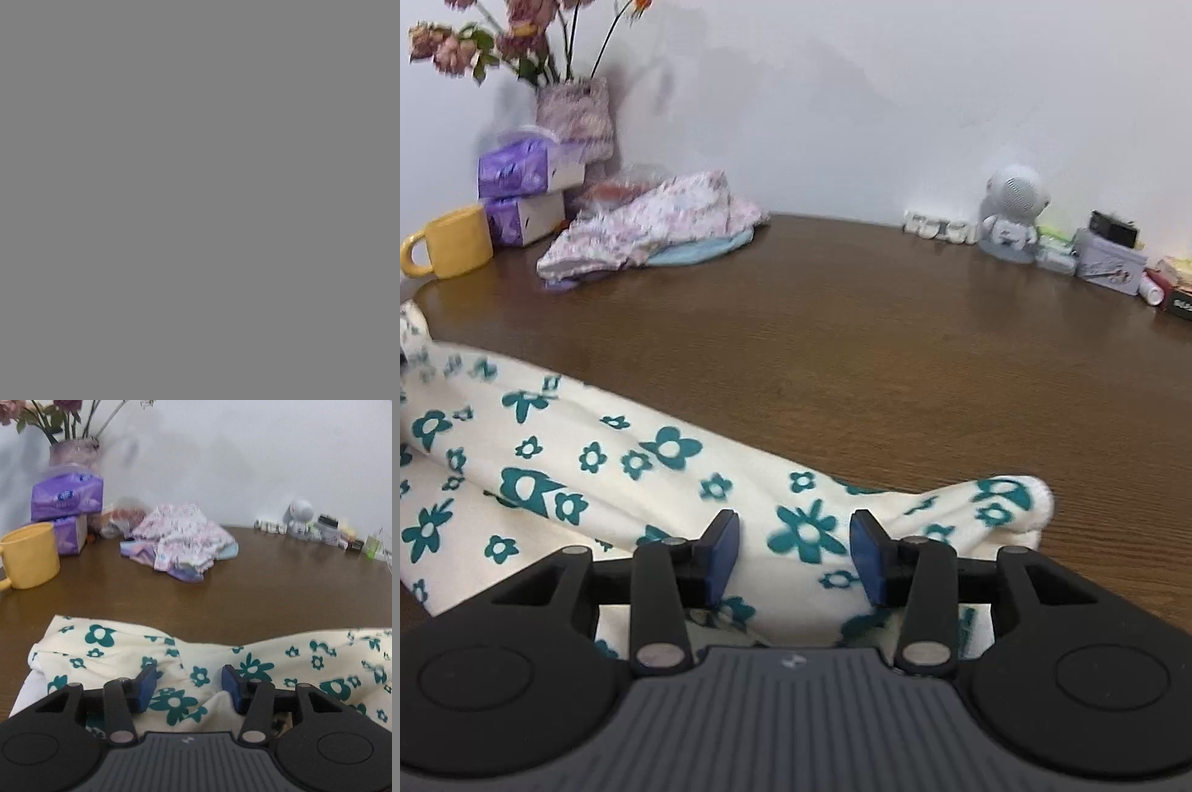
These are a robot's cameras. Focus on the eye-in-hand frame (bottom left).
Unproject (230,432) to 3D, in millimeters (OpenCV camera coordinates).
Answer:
(103, -485, 527)

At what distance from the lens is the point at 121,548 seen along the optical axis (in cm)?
38.0

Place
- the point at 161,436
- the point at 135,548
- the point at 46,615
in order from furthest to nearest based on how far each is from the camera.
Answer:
the point at 161,436, the point at 135,548, the point at 46,615

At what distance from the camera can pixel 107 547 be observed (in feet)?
1.353

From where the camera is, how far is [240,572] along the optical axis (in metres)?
0.366

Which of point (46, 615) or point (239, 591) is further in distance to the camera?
point (239, 591)

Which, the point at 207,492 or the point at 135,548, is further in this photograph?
the point at 207,492

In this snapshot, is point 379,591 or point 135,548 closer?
point 135,548

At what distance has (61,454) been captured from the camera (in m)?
0.353

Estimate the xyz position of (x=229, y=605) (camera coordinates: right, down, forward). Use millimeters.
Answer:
(41, 12, 277)

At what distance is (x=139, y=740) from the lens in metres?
0.057

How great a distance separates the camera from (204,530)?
17.85 inches

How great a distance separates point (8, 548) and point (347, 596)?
1.859 ft

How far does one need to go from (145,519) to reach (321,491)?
65.8 cm

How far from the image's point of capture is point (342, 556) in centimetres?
60.8

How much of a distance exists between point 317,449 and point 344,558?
0.408 metres

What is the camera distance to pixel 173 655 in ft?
0.560

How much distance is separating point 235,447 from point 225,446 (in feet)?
0.109

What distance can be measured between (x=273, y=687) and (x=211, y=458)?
644mm

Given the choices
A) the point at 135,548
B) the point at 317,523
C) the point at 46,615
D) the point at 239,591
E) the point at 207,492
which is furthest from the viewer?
the point at 317,523

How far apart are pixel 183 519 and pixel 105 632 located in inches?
13.35

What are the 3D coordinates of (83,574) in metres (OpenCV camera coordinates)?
(-0.169, -0.036, 0.312)

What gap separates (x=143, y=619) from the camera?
235 mm
